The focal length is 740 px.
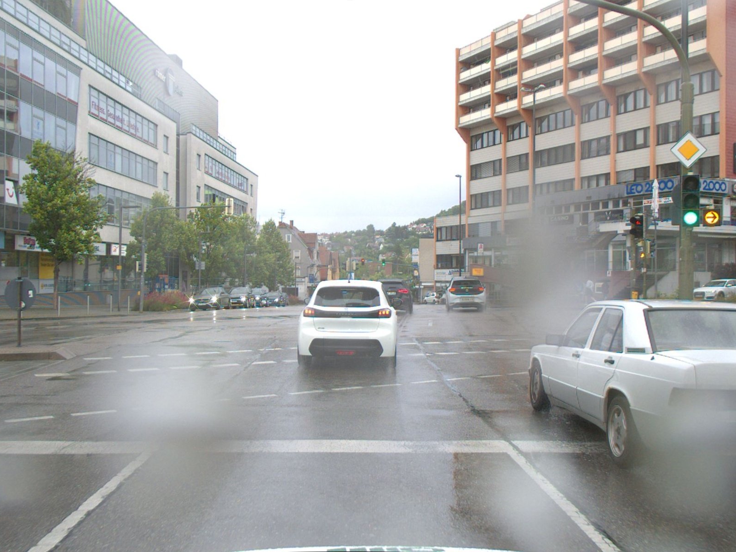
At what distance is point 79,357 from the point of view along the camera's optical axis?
549 inches

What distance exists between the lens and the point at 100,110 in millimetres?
58485

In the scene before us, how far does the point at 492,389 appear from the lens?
34.3ft

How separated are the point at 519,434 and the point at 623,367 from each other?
4.48ft

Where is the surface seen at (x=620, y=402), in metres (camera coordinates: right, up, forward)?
(2.15, -1.03, 6.41)

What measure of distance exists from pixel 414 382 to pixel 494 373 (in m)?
1.72

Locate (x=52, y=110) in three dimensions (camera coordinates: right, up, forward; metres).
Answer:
(-21.38, 10.67, 49.72)

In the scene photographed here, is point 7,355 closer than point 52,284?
Yes

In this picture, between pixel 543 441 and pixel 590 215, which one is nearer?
pixel 543 441

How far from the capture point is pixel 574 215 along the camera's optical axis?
73.9 metres

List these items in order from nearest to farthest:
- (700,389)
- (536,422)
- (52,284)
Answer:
(700,389), (536,422), (52,284)

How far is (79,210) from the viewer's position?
4315 cm

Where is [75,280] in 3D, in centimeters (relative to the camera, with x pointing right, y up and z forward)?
(-2292, -34, 5750)

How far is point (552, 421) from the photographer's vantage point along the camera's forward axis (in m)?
8.17

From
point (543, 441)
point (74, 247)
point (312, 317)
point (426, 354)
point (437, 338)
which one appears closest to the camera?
point (543, 441)

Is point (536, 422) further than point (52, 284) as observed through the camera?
No

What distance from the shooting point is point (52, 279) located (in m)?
53.9

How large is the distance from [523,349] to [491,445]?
954cm

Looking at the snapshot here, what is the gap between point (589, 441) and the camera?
24.1 feet

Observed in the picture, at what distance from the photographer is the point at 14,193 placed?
4496cm

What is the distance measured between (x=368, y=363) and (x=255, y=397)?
2723 mm

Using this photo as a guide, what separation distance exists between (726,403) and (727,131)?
6872cm

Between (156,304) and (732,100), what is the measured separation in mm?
52439
